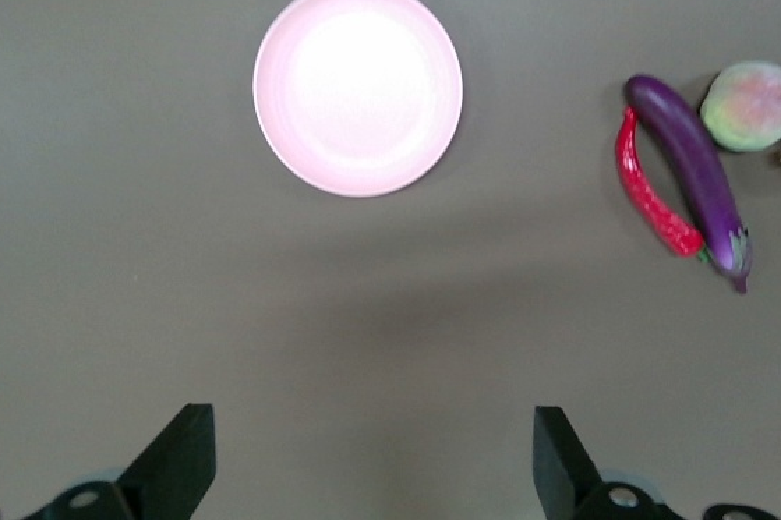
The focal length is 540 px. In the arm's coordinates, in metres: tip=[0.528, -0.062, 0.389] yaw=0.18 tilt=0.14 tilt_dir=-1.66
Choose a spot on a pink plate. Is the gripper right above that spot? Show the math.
Pink plate: pixel (359, 87)
Spot straight below the gripper: (414, 191)
Gap right in the image ≈ -0.051 m
Gap up in the image ≈ 0.103 m
Image right, in the arm's axes = (cos(yaw), sin(yaw)) = (cos(0.18), sin(0.18)) = (0.984, 0.179)
Image up, in the arm's axes = (-sin(yaw), cos(yaw)) = (-0.179, 0.984)
Move = gap right * image right + gap up * image up = -0.051 * (0.984, 0.179) + 0.103 * (-0.179, 0.984) = (-0.069, 0.092) m
Goal = tip + move = (0.528, -0.062) + (-0.069, 0.092) = (0.459, 0.030) m
Distance to move = sqrt((-0.069)^2 + 0.092^2) = 0.115 m
Lined up (within 0.02 m)? 0.115 >= 0.02, so no
